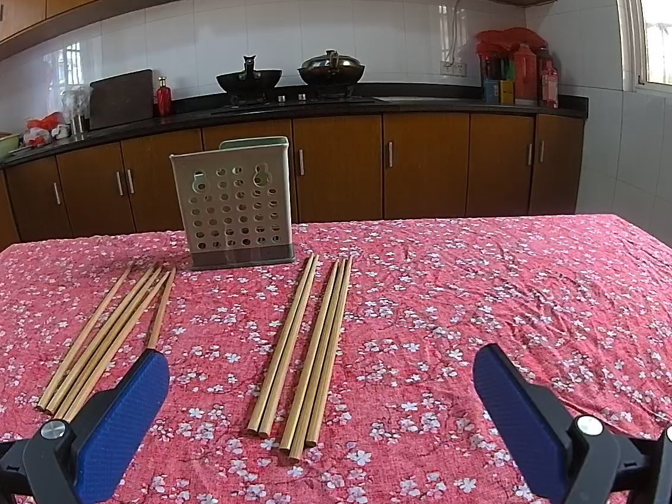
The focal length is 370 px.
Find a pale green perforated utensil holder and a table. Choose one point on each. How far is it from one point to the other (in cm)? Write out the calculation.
Pale green perforated utensil holder: at (236, 203), depth ≈ 40.7 cm
Table: at (590, 304), depth ≈ 31.2 cm
Gap in the image plane ≈ 39.9 cm
Depth gap = 40.7 − 31.2 = 9.5 cm
Total distance = √(gap in the image plane² + depth gap²) = √(39.9² + 9.5²) = 41.0 cm
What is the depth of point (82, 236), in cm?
152.7
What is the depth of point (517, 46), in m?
1.623
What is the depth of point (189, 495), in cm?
16.7
